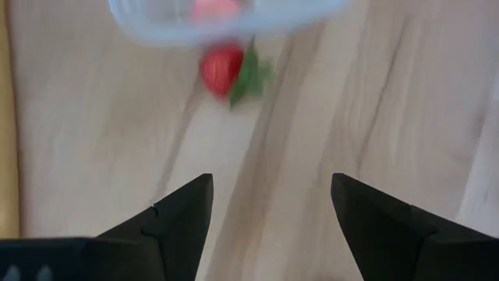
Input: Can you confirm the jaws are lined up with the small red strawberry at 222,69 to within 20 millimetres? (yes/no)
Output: no
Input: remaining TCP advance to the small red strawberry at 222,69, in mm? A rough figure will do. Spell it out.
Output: fifty-seven millimetres
